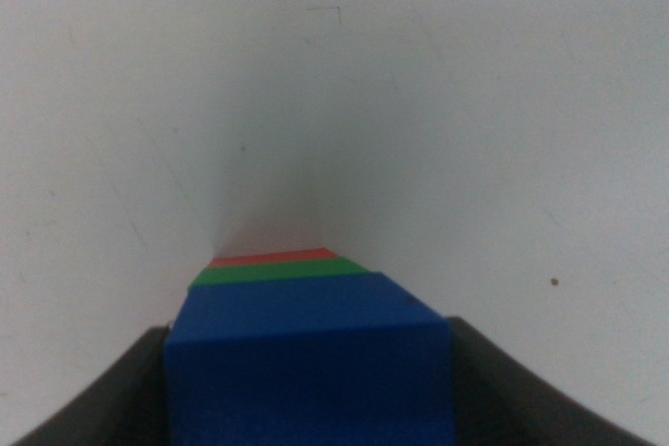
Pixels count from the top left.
In the wrist camera view, aligning the jaws with the blue cube takes a move of 0.2 cm to the left and 0.5 cm up.
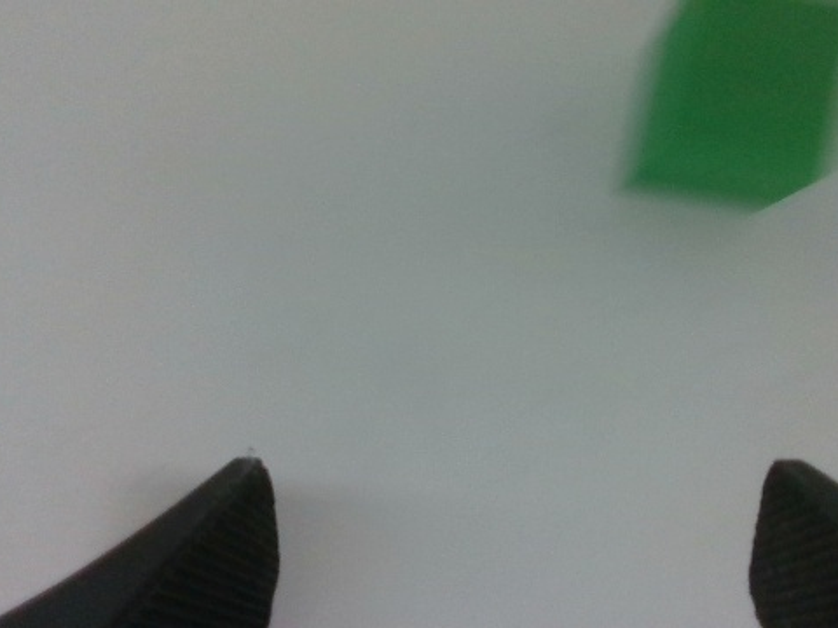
In the wrist camera view, aligning the jaws with the green cube takes a move of 7.0 cm to the right and 5.3 cm up.
